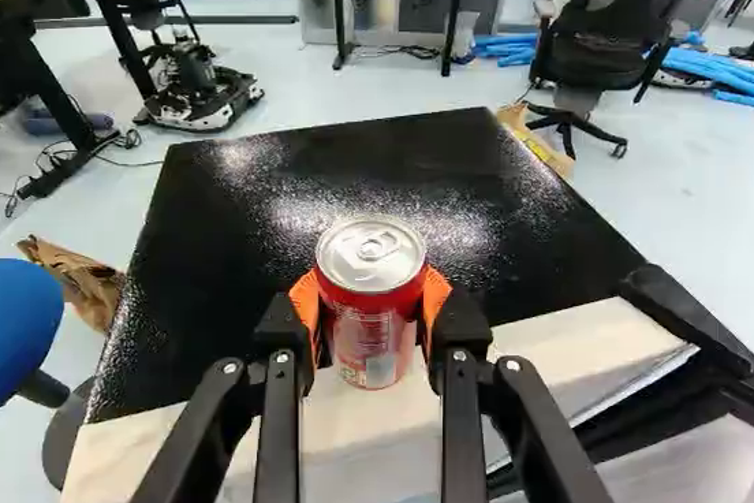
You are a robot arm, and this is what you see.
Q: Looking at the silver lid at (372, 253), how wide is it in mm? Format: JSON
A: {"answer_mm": 55}
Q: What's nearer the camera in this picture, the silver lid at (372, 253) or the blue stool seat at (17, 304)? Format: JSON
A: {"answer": "silver lid"}
